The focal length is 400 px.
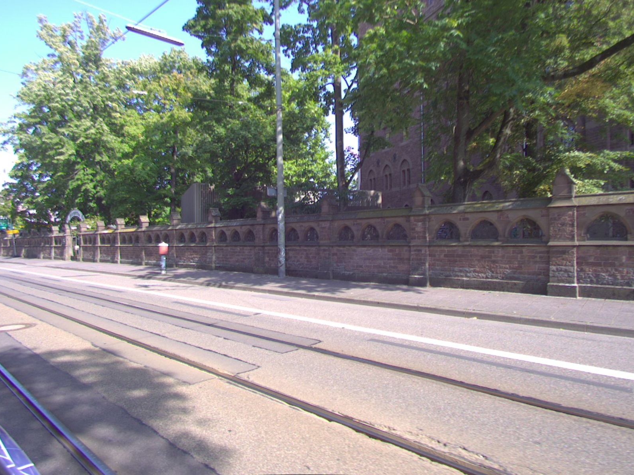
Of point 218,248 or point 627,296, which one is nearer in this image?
point 627,296

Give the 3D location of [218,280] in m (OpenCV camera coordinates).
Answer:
(-3.69, 1.57, 14.65)

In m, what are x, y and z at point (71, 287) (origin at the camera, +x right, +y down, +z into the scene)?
(-8.53, 1.69, 13.51)

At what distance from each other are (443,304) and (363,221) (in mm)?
4706

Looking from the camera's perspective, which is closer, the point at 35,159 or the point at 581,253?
the point at 581,253

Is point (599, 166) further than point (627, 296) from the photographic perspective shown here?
Yes

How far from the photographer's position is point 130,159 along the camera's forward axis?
31.5m

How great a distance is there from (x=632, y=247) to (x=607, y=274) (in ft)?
2.26

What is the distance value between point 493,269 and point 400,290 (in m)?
2.38

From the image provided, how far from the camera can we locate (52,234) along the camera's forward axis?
40.7 m

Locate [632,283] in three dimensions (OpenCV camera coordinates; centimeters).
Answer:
(647, 92, 829)

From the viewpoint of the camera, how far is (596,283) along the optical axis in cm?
868

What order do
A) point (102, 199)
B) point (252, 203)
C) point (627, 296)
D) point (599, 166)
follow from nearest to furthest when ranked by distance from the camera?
point (627, 296) → point (599, 166) → point (252, 203) → point (102, 199)

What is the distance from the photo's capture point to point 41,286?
45.4ft

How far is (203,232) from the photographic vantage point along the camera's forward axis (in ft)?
61.8

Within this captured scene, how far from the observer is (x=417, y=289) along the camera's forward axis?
10.7 meters

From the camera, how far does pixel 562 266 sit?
9.04 m

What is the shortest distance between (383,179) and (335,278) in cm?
2723

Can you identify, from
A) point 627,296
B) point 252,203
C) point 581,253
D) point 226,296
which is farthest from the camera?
point 252,203

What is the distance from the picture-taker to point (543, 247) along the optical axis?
9386mm

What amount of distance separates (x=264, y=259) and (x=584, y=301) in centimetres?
1073

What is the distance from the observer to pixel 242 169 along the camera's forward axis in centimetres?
2312

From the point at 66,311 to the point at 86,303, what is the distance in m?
1.05
